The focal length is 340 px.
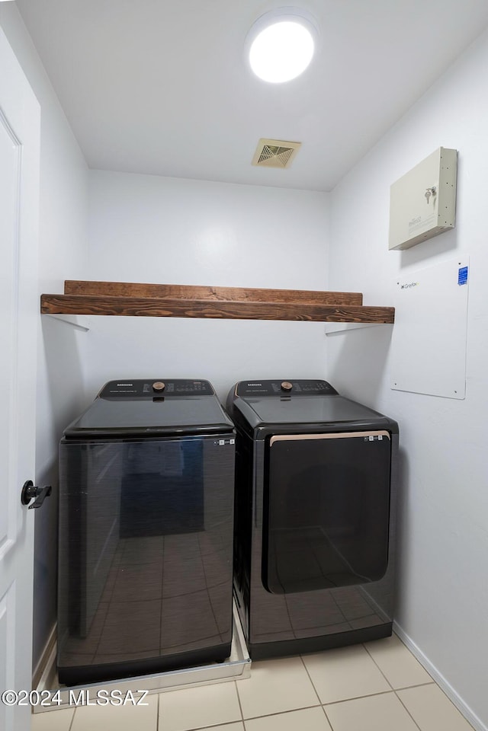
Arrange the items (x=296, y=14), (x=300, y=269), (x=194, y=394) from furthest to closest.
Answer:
(x=300, y=269) > (x=194, y=394) > (x=296, y=14)

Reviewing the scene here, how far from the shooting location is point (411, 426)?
169 cm

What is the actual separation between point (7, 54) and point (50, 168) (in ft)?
2.56

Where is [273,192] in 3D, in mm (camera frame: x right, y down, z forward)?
(215, -1273, 2529)

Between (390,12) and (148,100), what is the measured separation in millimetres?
1082

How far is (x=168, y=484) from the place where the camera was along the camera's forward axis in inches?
56.7

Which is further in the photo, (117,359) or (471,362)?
(117,359)

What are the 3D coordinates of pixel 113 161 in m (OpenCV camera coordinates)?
(-0.84, -1.31, 2.22)

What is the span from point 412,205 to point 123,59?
1399 millimetres

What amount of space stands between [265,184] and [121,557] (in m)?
2.44

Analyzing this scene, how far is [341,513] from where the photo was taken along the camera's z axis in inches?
62.6

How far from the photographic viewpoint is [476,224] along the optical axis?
134cm

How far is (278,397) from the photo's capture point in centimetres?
216

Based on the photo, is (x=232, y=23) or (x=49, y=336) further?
(x=49, y=336)

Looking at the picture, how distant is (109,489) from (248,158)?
203 cm

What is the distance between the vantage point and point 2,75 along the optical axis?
2.83 feet

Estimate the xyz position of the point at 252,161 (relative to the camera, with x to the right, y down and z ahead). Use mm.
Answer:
(55, -1289, 2178)

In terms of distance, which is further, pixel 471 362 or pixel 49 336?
pixel 49 336

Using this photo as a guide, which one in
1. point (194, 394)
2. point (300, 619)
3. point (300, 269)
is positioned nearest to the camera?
point (300, 619)

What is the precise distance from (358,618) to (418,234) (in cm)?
180

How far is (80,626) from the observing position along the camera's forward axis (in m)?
1.39

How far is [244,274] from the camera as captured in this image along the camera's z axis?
251 cm

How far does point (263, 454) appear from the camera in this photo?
5.05 ft
